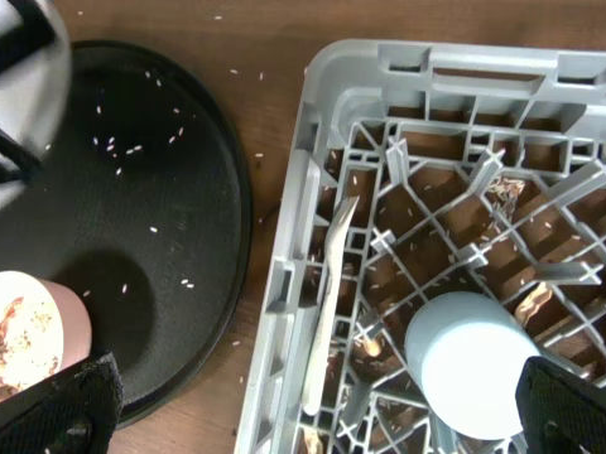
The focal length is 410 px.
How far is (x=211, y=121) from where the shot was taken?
366 millimetres

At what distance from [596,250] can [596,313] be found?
0.04m

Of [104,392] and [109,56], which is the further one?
[109,56]

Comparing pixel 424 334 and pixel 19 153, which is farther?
pixel 19 153

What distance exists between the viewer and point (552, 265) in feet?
0.81

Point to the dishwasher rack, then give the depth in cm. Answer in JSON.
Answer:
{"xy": [482, 57], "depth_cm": 22.0}

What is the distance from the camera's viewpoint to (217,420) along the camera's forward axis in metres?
0.34

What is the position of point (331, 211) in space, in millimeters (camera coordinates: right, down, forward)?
(23, -12, 321)

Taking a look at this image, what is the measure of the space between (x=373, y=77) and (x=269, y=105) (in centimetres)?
12.3

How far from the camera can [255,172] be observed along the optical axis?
0.36 m

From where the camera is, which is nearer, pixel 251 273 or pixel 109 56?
pixel 251 273

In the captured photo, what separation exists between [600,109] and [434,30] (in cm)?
14.7

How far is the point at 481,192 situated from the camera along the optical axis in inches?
11.18

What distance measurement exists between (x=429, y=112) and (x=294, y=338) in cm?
19.4

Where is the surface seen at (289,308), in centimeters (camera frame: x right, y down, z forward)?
(-0.8, 5.0, 25.2)

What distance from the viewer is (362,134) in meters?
0.32

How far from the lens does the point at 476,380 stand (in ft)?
0.64

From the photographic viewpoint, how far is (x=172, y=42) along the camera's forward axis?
0.40m
